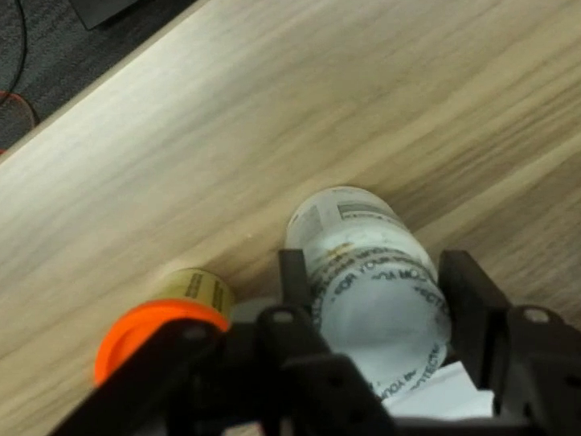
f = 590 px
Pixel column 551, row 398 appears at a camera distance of 9.5 centimeters.
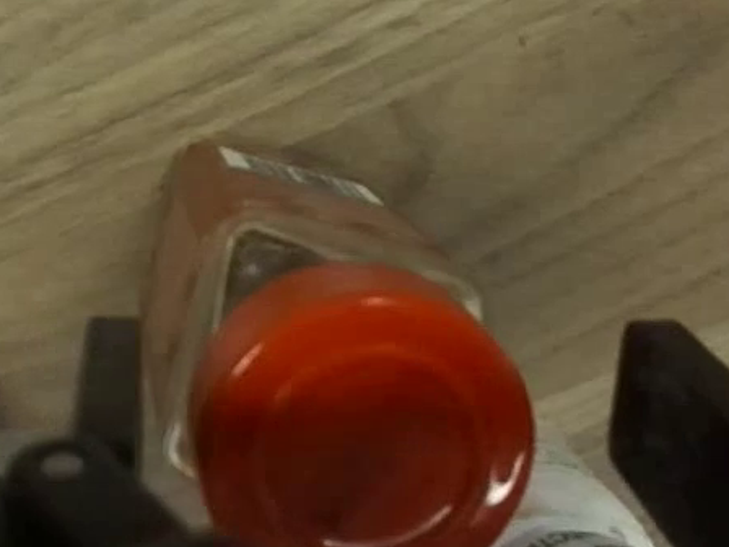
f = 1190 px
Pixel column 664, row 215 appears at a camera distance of 27.4 centimeters.
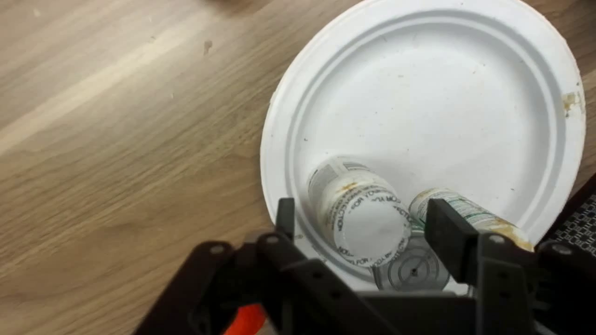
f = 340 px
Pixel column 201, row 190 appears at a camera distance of 24.1 centimeters.
